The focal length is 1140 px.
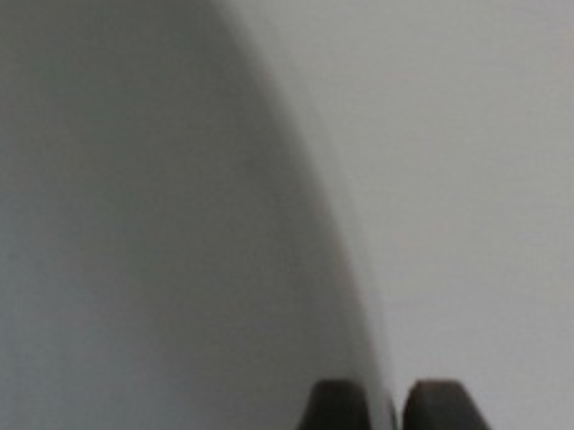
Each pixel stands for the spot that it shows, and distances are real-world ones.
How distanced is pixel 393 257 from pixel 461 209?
0.01 m

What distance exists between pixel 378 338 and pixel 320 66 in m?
0.04

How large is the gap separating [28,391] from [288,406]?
3.5cm

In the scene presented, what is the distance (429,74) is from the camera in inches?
5.88

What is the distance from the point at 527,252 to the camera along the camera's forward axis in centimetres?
15.5

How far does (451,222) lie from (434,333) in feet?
0.06

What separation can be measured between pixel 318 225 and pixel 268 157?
0.02 meters

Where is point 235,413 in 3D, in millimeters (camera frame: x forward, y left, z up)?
(147, 7, -25)

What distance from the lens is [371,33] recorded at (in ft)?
0.49

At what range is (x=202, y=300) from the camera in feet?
0.47

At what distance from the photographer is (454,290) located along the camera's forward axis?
0.16m

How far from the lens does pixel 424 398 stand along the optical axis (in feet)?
0.37

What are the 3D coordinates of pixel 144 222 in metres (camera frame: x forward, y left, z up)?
(0.142, 0.018, -0.001)

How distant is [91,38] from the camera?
13.6cm

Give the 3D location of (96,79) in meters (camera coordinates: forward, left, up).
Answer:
(0.138, 0.023, 0.016)

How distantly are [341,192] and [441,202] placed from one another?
14 mm

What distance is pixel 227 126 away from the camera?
14.0cm

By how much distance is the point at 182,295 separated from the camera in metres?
0.14
